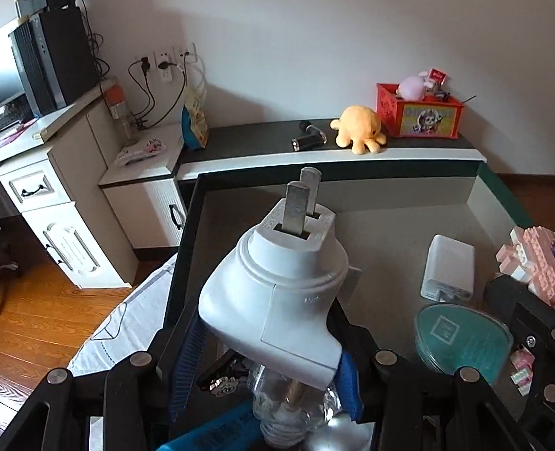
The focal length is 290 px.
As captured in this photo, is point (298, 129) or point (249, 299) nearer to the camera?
point (249, 299)

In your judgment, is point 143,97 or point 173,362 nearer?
point 173,362

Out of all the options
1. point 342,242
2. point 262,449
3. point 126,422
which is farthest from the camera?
point 342,242

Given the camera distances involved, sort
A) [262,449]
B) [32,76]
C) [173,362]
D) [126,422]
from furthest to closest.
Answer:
[32,76] → [262,449] → [173,362] → [126,422]

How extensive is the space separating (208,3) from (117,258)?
1.053 metres

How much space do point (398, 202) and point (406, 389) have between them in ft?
0.756

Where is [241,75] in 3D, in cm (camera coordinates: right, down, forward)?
(-13.7, -60.0, 105.4)

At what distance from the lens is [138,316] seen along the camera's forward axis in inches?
8.05

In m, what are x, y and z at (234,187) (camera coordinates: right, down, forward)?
(-0.036, -0.032, 0.247)

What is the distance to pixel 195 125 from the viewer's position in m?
1.012

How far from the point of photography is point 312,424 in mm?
110

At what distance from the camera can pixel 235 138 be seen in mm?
1096

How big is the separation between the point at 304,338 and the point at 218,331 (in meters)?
0.028

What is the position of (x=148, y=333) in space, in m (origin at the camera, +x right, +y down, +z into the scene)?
(-0.096, 0.081, 0.194)

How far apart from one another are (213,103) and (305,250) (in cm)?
119.7

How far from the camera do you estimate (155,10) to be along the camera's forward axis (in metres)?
0.825

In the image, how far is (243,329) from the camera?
0.282 feet

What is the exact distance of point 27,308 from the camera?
3.257 feet

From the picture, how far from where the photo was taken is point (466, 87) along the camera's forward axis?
108.1cm

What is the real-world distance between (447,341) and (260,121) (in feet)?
3.887

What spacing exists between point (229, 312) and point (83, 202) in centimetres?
96.9

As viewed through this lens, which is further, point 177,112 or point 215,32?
point 177,112

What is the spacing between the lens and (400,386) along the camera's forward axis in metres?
0.063
